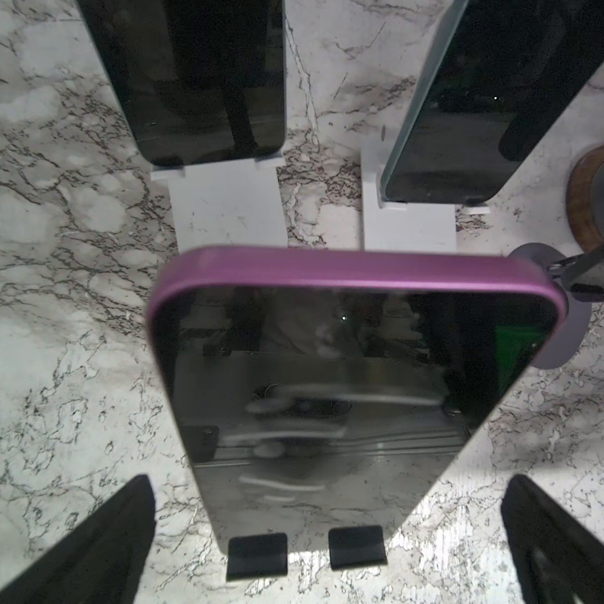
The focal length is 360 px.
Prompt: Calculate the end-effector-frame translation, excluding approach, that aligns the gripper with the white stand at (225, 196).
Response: left: 60 millimeters, up: 38 millimeters

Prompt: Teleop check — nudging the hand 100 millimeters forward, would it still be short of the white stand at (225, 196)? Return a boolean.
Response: true

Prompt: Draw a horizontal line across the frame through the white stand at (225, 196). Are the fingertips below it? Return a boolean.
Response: true

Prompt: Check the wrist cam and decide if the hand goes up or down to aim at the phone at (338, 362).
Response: up

